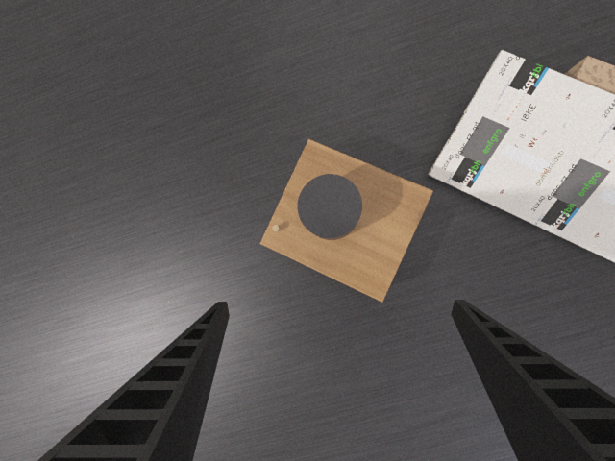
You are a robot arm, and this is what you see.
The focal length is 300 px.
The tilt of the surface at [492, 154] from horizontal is 21 degrees.
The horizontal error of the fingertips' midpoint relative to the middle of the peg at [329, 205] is 5cm.
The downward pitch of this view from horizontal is 82 degrees.
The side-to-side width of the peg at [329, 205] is 4cm.
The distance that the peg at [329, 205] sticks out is 3cm.
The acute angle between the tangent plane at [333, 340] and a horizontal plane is 0 degrees.
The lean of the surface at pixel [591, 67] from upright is 90 degrees.
